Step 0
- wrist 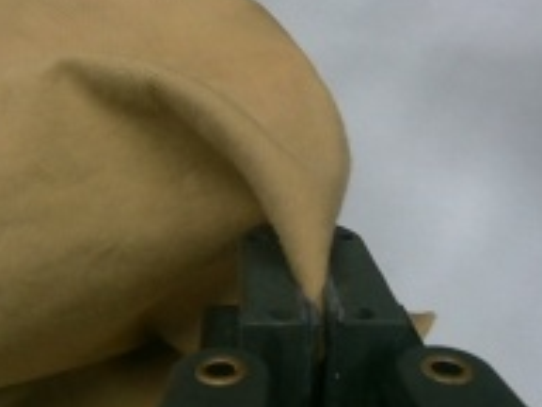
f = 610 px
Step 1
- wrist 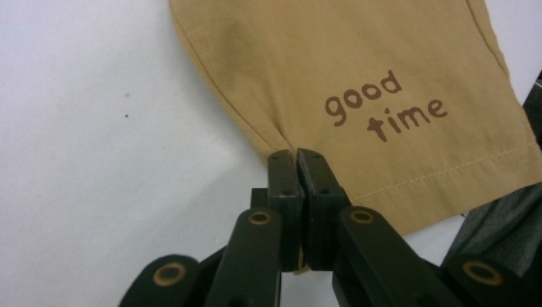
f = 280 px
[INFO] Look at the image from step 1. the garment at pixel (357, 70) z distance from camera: 12 cm
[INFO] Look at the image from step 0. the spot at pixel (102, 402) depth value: 15 cm
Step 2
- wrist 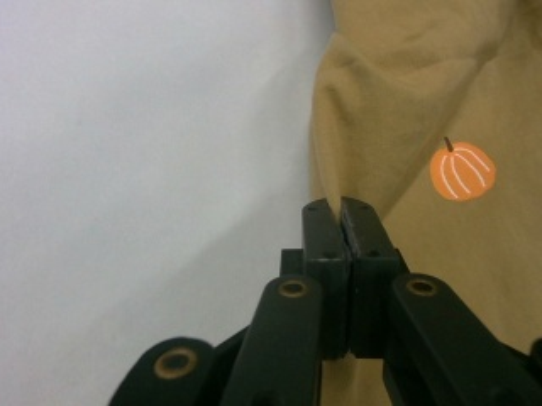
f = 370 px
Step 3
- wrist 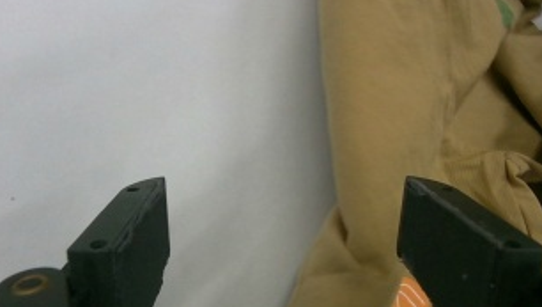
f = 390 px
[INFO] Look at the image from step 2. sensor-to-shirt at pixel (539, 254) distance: 11 cm
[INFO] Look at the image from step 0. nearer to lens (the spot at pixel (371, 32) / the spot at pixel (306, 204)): the spot at pixel (306, 204)
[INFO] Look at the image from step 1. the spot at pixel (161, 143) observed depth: 11 cm
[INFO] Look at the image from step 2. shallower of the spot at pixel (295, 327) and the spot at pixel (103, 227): the spot at pixel (295, 327)
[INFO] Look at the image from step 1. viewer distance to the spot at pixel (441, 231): 10 cm
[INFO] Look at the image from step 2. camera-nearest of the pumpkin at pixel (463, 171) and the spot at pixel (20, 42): the pumpkin at pixel (463, 171)
